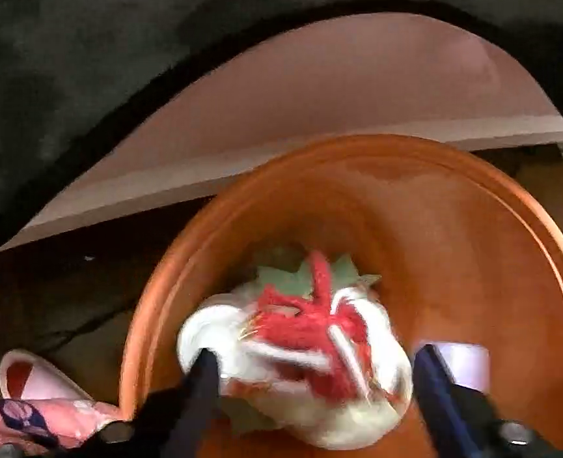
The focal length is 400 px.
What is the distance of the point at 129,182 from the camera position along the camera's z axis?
254mm

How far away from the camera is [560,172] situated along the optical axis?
482 millimetres

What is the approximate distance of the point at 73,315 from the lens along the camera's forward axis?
386mm

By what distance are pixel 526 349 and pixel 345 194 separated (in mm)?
149

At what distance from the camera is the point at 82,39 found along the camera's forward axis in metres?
0.074

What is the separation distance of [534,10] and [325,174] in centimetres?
11.2

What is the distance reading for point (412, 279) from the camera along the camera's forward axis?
0.262 metres

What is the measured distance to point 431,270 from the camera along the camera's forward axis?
25.4 centimetres

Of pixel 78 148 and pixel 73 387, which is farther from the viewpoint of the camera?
pixel 73 387

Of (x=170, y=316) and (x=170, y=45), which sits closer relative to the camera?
(x=170, y=45)

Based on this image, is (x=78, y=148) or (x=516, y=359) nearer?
(x=78, y=148)

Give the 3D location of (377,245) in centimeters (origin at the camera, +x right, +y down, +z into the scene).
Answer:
(6.3, 1.0, 25.7)

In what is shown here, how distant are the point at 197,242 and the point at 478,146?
0.967ft

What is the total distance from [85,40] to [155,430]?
87mm

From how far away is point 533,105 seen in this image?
277mm

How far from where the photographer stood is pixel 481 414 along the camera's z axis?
79mm

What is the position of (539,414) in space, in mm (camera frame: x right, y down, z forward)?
(154, 110, 185)
